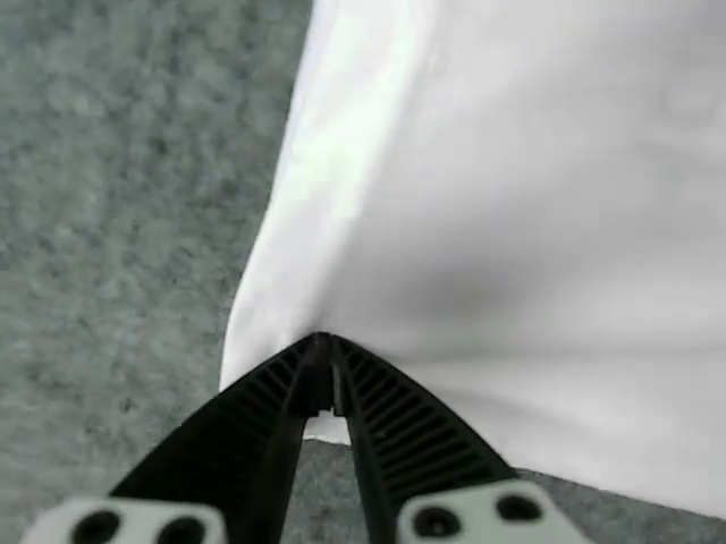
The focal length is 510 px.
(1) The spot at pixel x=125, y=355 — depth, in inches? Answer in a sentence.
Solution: The distance between the lens and the spot at pixel x=125, y=355 is 5.0 inches.
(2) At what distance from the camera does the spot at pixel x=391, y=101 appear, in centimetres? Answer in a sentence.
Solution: The distance from the camera to the spot at pixel x=391, y=101 is 9.9 centimetres.
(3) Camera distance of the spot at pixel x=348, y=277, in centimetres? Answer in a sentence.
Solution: From where the picture was taken, the spot at pixel x=348, y=277 is about 11.8 centimetres away.
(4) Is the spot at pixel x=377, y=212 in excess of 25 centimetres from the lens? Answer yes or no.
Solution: No.
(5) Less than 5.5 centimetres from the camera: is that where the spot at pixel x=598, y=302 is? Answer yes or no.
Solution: No.
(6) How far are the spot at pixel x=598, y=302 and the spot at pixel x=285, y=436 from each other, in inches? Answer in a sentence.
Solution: The spot at pixel x=285, y=436 lies at a distance from the spot at pixel x=598, y=302 of about 3.0 inches.
